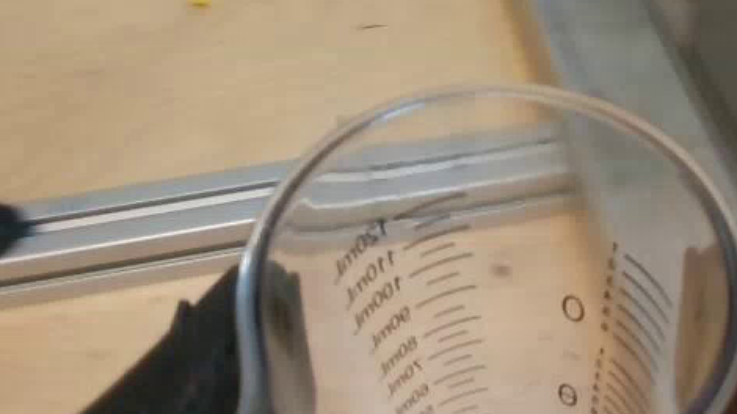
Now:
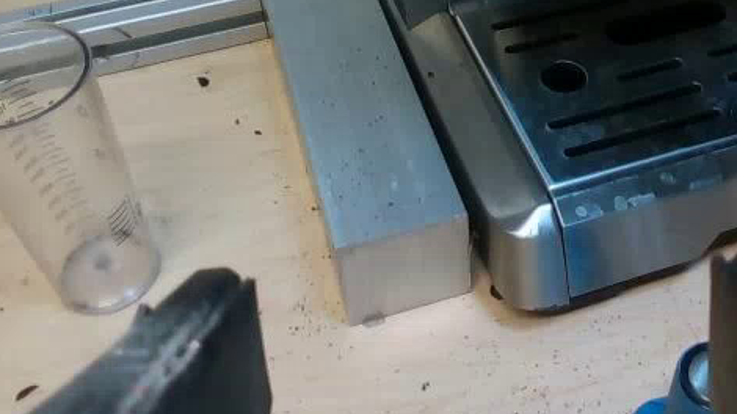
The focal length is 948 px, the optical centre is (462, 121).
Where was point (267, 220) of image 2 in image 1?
out of view
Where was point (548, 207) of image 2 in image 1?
out of view
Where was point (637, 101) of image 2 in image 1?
out of view
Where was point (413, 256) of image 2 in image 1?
out of view
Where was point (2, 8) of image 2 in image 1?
[255, 134]
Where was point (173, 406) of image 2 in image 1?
on the gripper
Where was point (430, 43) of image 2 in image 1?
out of view
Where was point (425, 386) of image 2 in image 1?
out of view
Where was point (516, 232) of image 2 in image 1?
out of view
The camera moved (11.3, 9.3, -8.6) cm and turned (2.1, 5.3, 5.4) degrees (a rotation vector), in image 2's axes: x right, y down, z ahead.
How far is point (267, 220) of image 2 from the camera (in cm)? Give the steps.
In image 1: out of view, so can't triangulate
Estimated depth ≈ 41.0 cm
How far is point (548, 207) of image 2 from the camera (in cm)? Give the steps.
In image 1: out of view, so can't triangulate
Estimated depth ≈ 34.1 cm
